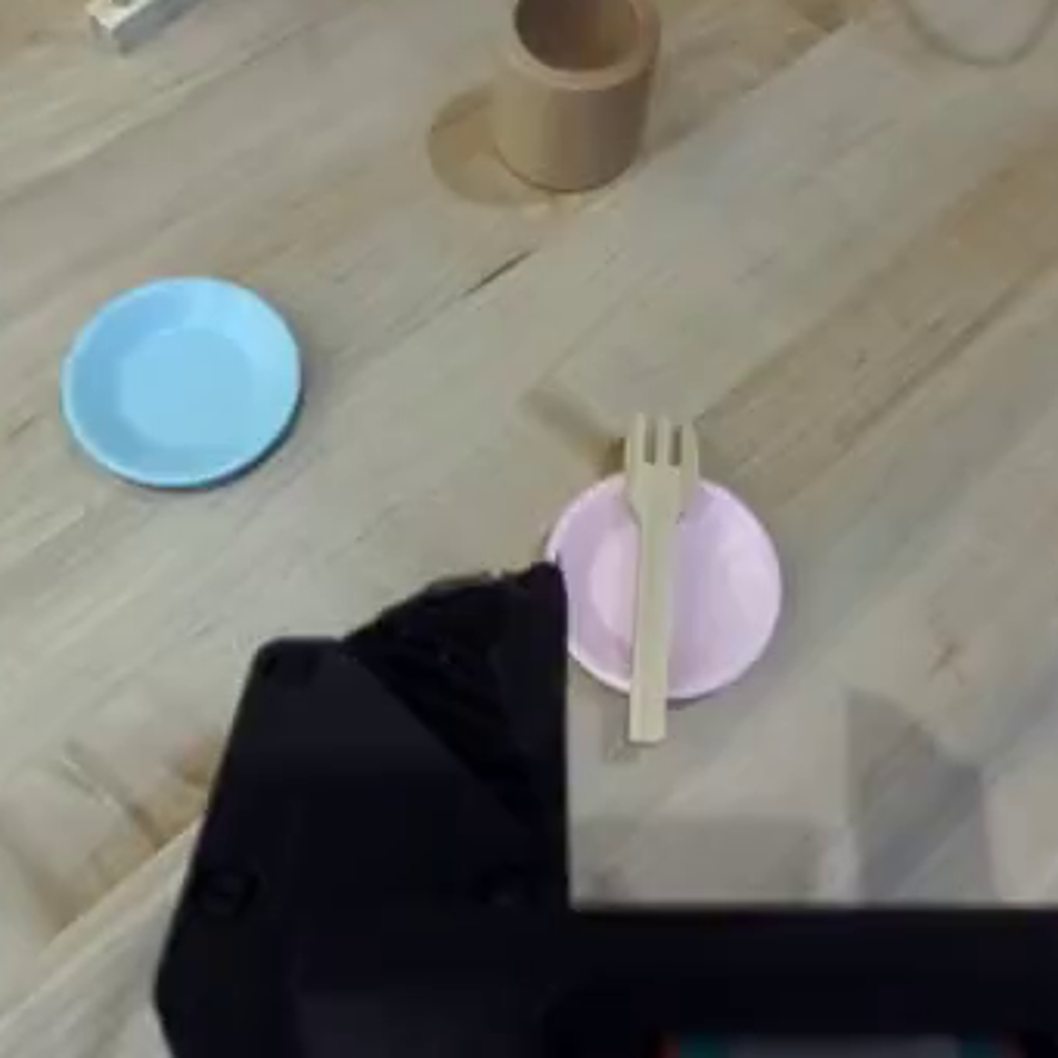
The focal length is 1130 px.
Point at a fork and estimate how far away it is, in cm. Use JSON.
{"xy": [653, 575], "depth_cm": 37.4}
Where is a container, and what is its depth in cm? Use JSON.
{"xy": [581, 79], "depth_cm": 38.6}
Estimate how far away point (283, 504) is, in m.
0.38
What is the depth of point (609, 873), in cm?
35.0
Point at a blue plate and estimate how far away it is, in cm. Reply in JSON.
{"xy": [184, 383], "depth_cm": 39.3}
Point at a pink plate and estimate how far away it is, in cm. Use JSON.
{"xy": [712, 591], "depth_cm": 37.8}
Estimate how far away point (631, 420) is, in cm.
40.6
